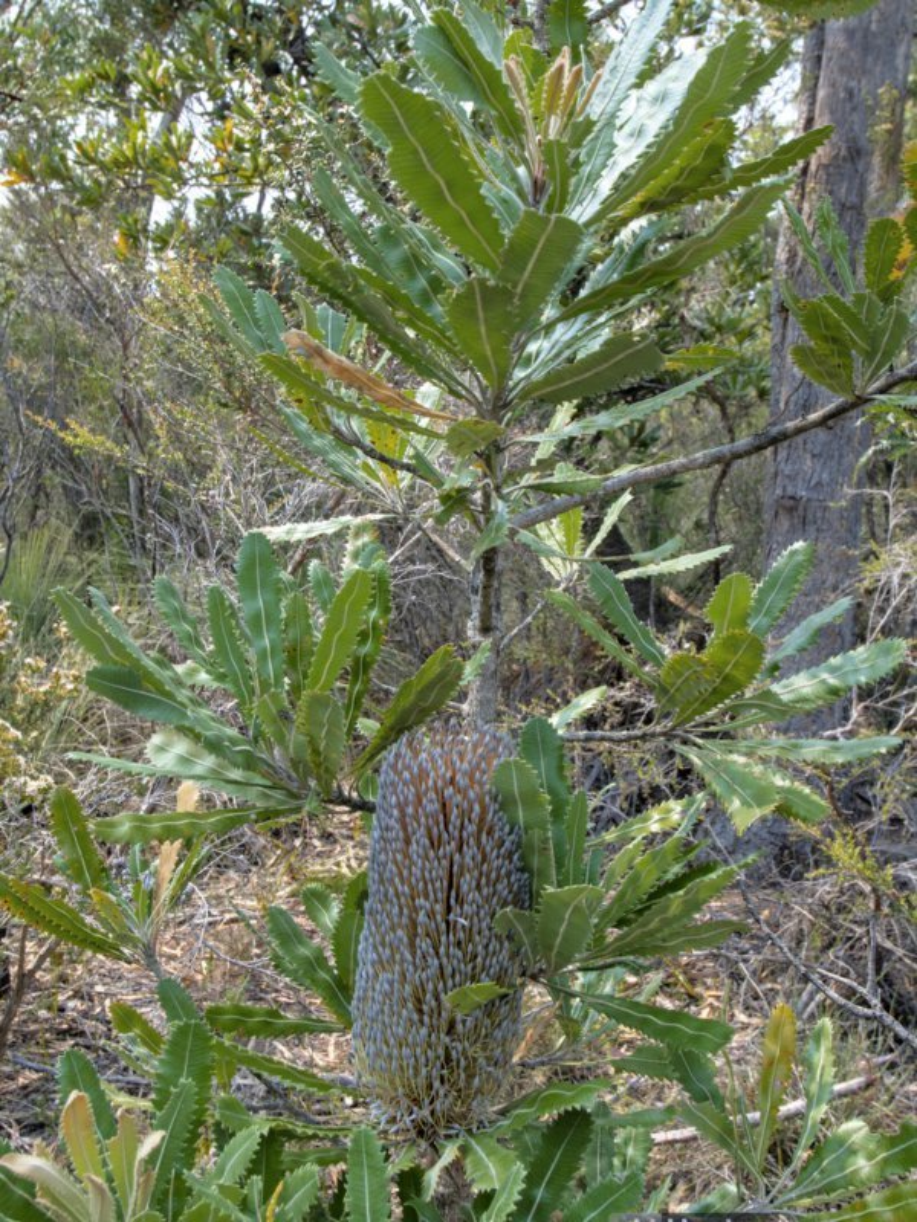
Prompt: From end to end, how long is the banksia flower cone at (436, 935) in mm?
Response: 161 millimetres

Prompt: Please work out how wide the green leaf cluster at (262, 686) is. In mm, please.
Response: 158 millimetres

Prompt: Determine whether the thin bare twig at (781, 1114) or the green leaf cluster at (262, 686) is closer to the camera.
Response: the green leaf cluster

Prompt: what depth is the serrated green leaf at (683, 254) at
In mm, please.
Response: 573 millimetres

